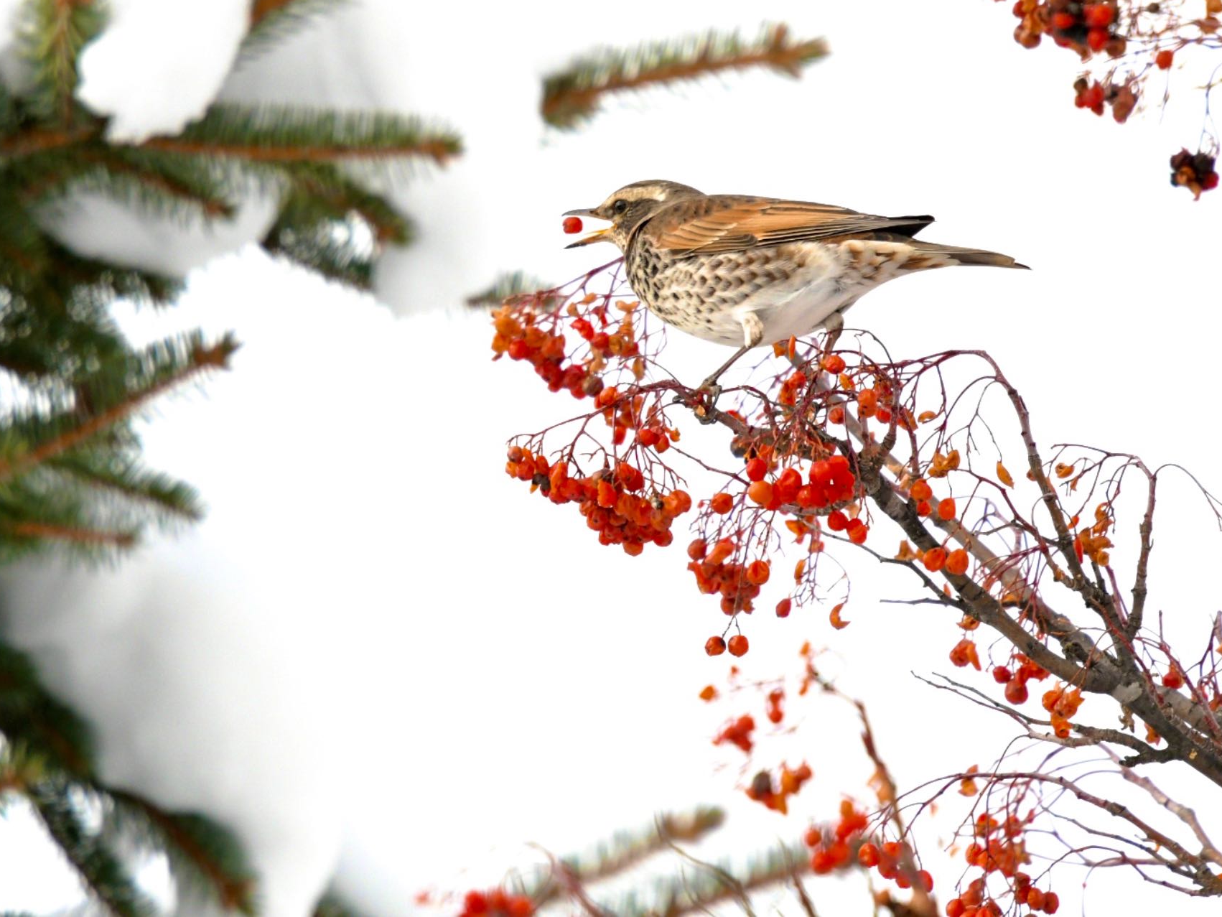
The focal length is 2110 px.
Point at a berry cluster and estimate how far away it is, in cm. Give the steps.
Pixel: (604, 498)
Endpoints: (506, 460), (670, 525)
Size in the image = sqrt((670 - 506)^2 + (525 - 460)^2) = 176 px
Actual size: about 7.8 cm
Distance = focal length * actual size / size in the image = 2110 * 7.8 / 176 = 93.5 cm
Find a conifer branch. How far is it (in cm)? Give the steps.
Pixel: (309, 137)
Endpoints: (141, 143), (462, 143)
Size in the image = 462 - 141 = 321 px
Actual size: about 16.5 cm
Distance = focal length * actual size / size in the image = 2110 * 16.5 / 321 = 108.5 cm
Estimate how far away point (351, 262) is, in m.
1.269
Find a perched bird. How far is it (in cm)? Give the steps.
Pixel: (759, 259)
Endpoints: (574, 245), (1024, 268)
Size in the image = sqrt((1024 - 574)^2 + (268 - 245)^2) = 451 px
Actual size: about 25.0 cm
Distance = focal length * actual size / size in the image = 2110 * 25.0 / 451 = 117.0 cm
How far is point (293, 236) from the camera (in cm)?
126.1
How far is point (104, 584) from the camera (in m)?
1.229
